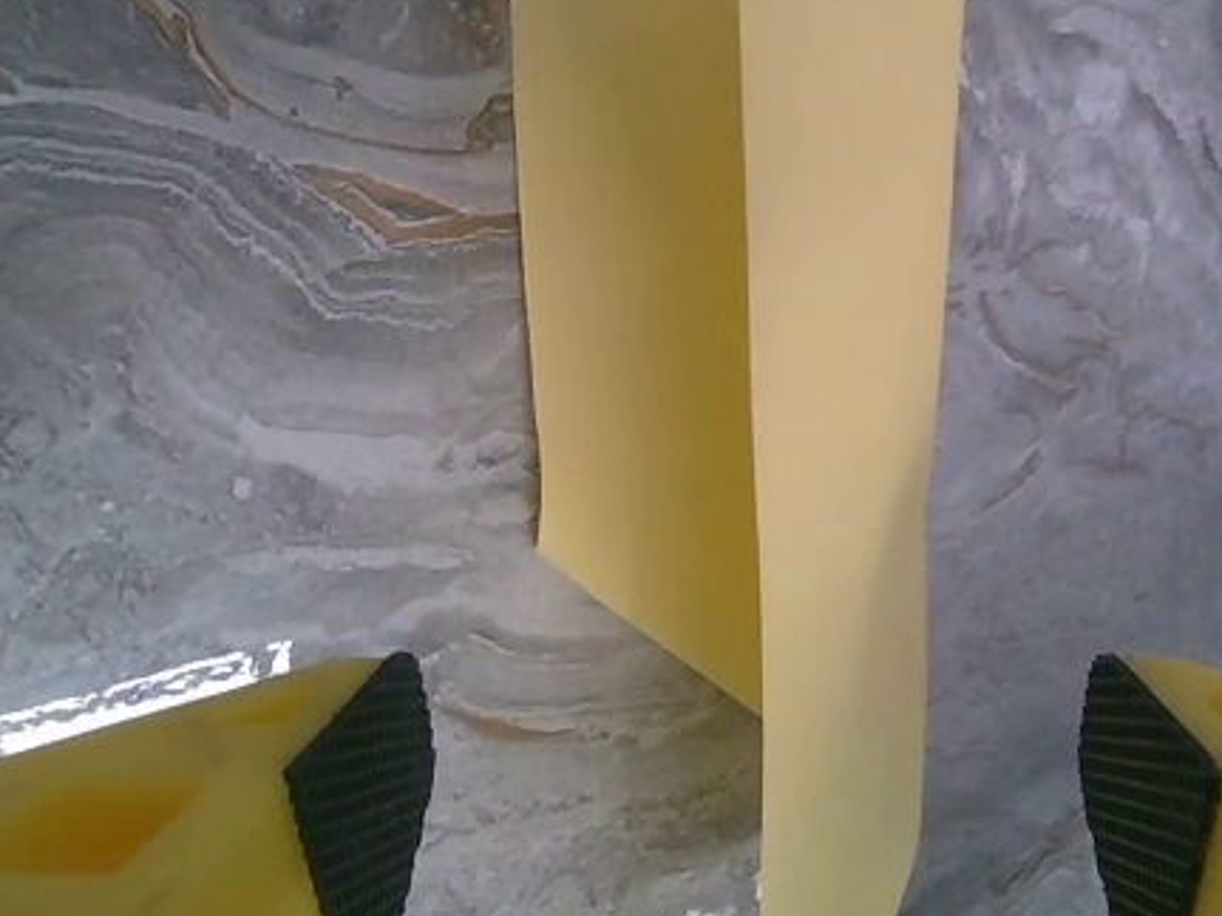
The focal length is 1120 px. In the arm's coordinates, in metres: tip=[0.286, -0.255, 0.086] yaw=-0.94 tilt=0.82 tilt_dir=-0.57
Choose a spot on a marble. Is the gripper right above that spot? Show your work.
Marble: pixel (174, 389)
Where the gripper would land: (354, 496)
Error right in the picture: about -0.020 m
Error up in the picture: about 0.018 m
Picture right, in the arm's axes = (cos(yaw), sin(yaw)) = (cos(-0.94), sin(-0.94)) = (0.590, -0.808)
Picture up, in the arm's axes = (-sin(yaw), cos(yaw)) = (0.808, 0.590)
Move = error right * picture right + error up * picture up = -0.020 * (0.590, -0.808) + 0.018 * (0.808, 0.590) = (0.003, 0.027) m
Target = tip + move = (0.286, -0.255) + (0.003, 0.027) = (0.289, -0.228) m
Length of the move = sqrt(0.003^2 + 0.027^2) = 0.027 m
Lined up (within 0.02 m)? 0.027 >= 0.02, so no
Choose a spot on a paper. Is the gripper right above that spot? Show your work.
Paper: pixel (698, 1)
Where the gripper would land: (354, 496)
Error right in the picture: about 0.057 m
Error up in the picture: about 0.066 m
Picture right, in the arm's axes = (cos(yaw), sin(yaw)) = (cos(-0.94), sin(-0.94)) = (0.590, -0.808)
Picture up, in the arm's axes = (-sin(yaw), cos(yaw)) = (0.808, 0.590)
Move = error right * picture right + error up * picture up = 0.057 * (0.590, -0.808) + 0.066 * (0.808, 0.590) = (0.087, -0.007) m
Target = tip + move = (0.286, -0.255) + (0.087, -0.007) = (0.373, -0.262) m
Length of the move = sqrt(0.087^2 + (-0.007)^2) = 0.087 m
Lined up (within 0.02 m)? 0.087 >= 0.02, so no
